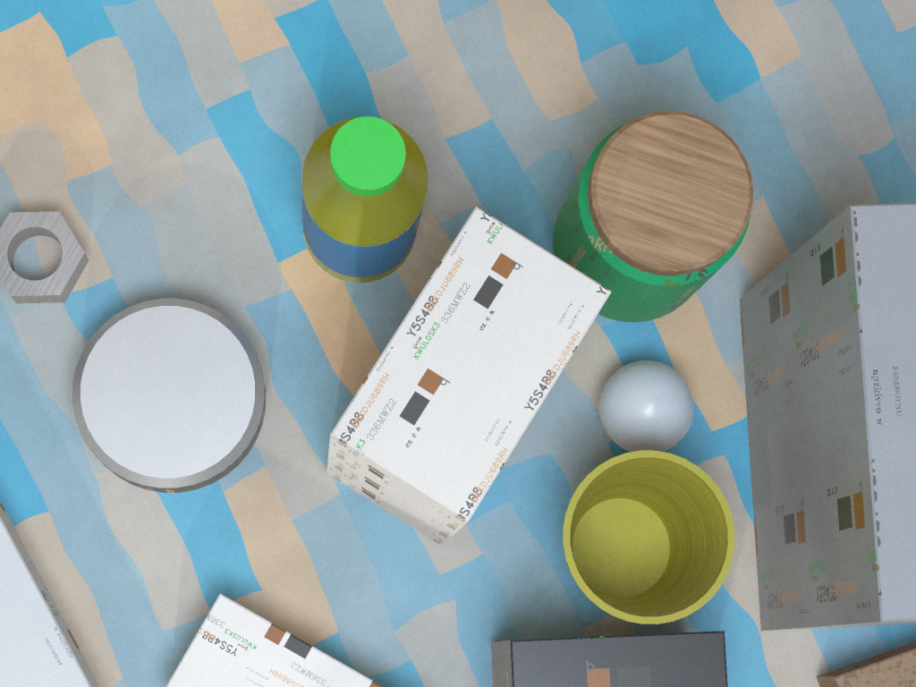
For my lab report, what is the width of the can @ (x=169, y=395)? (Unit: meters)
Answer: around 0.085 m
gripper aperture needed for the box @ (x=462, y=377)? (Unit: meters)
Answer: around 0.062 m
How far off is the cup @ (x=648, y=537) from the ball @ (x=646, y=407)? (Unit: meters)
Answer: around 0.068 m
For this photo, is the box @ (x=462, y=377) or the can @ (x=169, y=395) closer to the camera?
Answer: the box
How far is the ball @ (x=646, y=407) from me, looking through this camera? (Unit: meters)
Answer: around 0.960 m
